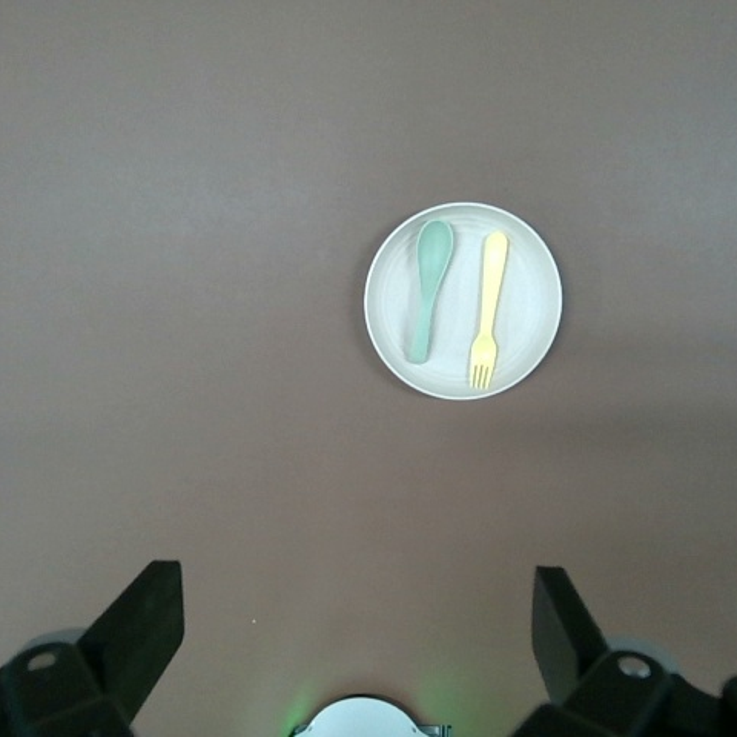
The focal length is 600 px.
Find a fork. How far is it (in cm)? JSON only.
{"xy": [495, 246], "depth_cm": 60.5}
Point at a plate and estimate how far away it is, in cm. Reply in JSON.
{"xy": [530, 307], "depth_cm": 62.1}
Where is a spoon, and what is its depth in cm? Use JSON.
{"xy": [433, 249], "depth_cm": 60.7}
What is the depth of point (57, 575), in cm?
69.1
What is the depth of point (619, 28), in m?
0.574
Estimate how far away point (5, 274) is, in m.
0.630
